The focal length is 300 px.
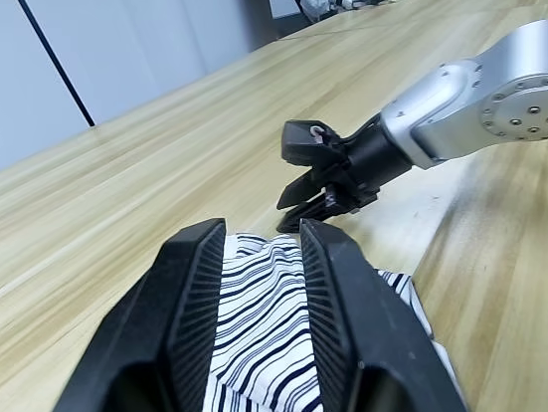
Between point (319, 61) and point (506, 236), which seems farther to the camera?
point (319, 61)

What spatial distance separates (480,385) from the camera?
173mm

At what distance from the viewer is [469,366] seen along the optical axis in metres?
0.18

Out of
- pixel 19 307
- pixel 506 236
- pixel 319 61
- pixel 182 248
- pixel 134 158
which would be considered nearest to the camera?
pixel 182 248

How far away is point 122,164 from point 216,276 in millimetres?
565

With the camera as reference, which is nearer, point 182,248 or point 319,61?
point 182,248

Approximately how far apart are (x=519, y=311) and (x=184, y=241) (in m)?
0.23

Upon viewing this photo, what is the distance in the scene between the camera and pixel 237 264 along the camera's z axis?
0.917 ft

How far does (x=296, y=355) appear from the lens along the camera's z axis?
199 millimetres

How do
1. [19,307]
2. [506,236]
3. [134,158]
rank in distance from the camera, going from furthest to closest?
[134,158], [19,307], [506,236]

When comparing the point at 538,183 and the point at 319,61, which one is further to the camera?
the point at 319,61

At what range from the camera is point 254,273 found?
0.875 ft

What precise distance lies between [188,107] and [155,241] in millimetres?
537

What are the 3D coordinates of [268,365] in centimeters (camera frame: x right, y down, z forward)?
(-0.4, 10.5, 19.6)

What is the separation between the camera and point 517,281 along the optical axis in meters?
0.22

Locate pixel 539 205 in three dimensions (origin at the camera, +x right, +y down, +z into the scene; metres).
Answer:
(0.238, 0.000, 0.272)

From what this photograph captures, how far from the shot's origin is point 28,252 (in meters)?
0.39

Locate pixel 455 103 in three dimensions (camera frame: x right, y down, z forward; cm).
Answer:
(11.8, -6.7, 20.0)

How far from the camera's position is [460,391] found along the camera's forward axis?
17.2 cm

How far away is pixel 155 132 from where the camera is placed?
0.69 metres

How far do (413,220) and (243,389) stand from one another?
211 millimetres

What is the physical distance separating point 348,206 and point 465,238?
0.339 ft

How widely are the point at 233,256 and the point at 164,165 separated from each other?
1.006 feet
